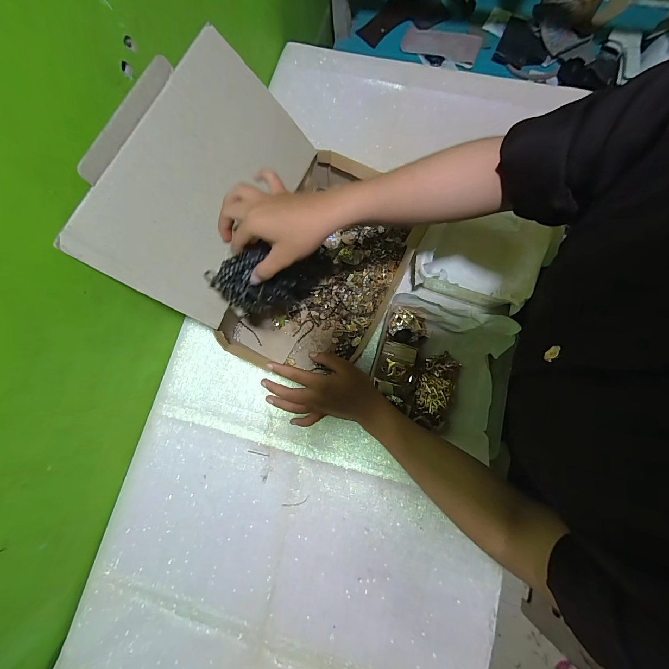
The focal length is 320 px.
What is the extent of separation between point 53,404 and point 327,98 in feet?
2.23

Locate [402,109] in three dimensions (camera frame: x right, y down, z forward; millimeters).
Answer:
(132, -439, 619)

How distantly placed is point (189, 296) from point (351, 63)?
0.57 m

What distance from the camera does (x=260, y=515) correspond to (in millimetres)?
493

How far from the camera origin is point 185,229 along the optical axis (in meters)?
0.39

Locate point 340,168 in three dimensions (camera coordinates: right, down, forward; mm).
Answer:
(9, -260, 494)

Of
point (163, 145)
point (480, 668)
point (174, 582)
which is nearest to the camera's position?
point (163, 145)

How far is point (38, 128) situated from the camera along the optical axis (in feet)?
1.16

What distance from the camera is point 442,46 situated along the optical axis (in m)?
0.78

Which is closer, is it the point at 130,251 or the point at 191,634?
the point at 130,251

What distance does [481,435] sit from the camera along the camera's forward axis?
1.517 feet

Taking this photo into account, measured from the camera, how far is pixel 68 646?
1.513 ft

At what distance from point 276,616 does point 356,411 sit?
1.143 feet

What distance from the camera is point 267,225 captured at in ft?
1.02

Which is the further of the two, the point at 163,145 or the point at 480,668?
the point at 480,668

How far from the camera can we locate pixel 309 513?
0.49 metres

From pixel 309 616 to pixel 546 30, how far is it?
4.183ft

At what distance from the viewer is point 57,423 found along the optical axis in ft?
1.21

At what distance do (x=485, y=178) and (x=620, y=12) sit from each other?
93.9 centimetres

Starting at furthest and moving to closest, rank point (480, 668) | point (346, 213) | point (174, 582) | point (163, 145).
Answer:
point (174, 582) > point (480, 668) > point (163, 145) > point (346, 213)

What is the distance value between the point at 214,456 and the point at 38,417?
0.779ft

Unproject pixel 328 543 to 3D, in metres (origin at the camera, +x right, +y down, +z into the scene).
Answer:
(-0.009, 0.319, 0.483)
